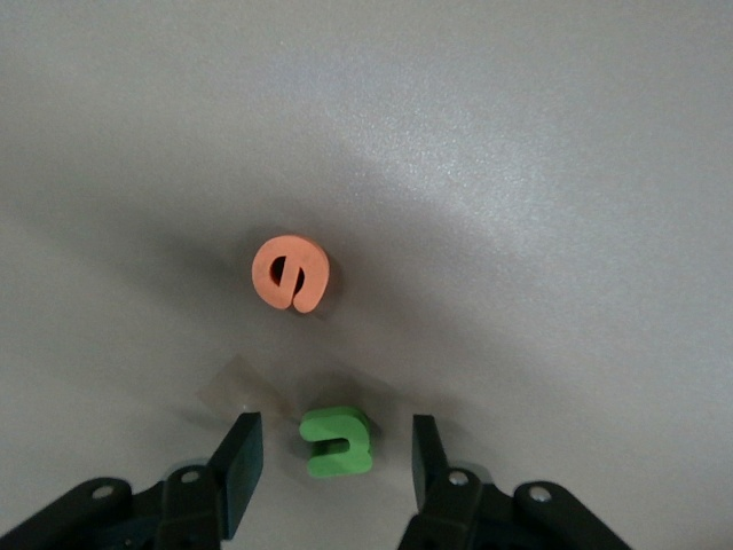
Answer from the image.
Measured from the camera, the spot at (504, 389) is 6 inches away.
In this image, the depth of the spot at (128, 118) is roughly 6 inches.
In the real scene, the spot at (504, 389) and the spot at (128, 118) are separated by 6 inches, point to point.
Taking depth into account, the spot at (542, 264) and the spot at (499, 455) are 3 inches apart.
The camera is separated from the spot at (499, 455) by 7 inches.
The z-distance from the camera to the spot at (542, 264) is 6 inches.
